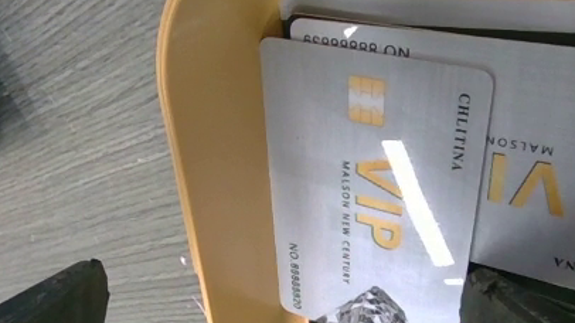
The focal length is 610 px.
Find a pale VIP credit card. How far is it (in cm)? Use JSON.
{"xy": [377, 118], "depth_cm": 13.3}
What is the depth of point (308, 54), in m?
0.13
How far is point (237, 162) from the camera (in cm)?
14.5
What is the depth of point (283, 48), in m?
0.14
